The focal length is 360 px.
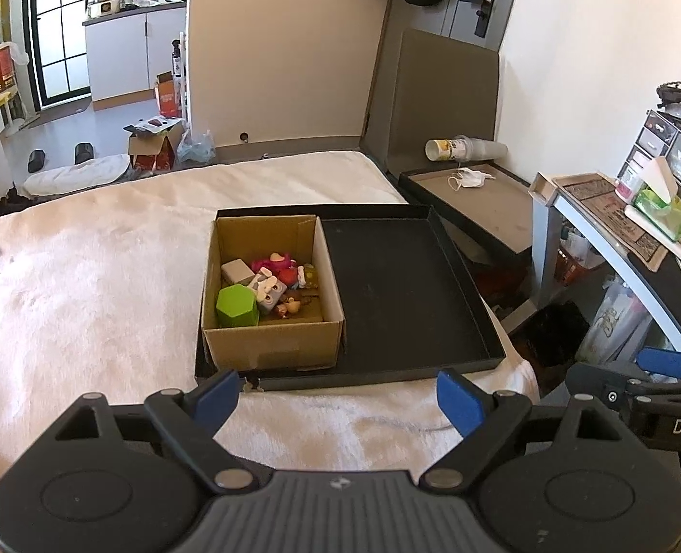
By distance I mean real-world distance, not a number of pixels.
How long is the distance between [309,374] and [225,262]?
223mm

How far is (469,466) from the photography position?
61 mm

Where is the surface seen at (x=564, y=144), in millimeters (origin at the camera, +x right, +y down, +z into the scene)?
(643, -385, 835)

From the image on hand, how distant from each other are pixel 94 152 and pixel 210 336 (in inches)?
79.40

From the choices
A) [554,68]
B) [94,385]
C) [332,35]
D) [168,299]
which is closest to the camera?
[94,385]

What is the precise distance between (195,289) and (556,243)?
2.064 ft

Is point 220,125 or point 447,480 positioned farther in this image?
point 220,125

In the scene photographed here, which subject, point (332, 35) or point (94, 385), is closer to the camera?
point (94, 385)

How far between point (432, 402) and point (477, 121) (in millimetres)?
937

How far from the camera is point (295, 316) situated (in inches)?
19.36

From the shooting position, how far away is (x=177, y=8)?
1.851 m

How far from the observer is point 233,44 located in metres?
1.314

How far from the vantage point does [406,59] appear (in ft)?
2.719

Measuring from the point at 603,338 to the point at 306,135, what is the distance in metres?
1.669

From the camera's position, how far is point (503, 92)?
38.62 inches

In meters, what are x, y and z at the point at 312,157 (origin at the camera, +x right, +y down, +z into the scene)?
(-0.069, -0.293, 0.845)

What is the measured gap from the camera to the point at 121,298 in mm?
481

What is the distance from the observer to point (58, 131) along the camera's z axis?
1.864 m

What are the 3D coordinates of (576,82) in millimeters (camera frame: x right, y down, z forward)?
(654, -546, 726)

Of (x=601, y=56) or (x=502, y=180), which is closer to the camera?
(x=601, y=56)

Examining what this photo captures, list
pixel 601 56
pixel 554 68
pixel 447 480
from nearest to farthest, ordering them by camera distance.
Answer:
pixel 447 480
pixel 601 56
pixel 554 68

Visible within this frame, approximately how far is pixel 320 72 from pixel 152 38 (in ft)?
5.013

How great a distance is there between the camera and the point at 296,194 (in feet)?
2.392
